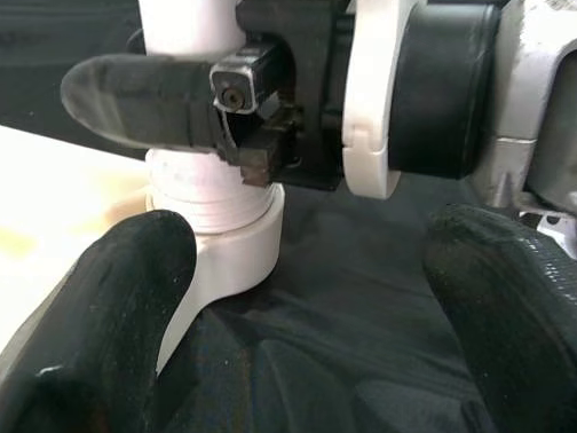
Check which of pixel (392,119) and pixel (235,197) is farther from the camera.
pixel (235,197)
Is pixel (263,313) or is pixel (189,136) the farther one from the camera?
pixel (263,313)
Estimate depth: pixel (149,80). In inches, please.
4.8
From this vantage point, how far off is pixel (293,325), in inches?
7.5
I need the actual distance from pixel (293,325) to pixel (235,197), not the on-screen one. In inches, please.
2.4
dist pixel (263,313) to pixel (392,119), in inches?
4.3
Give the depth of pixel (346,76) relative to the camera. In inches, please.
4.4
Pixel (189,136) from pixel (149,80), distance, in inches?
0.7
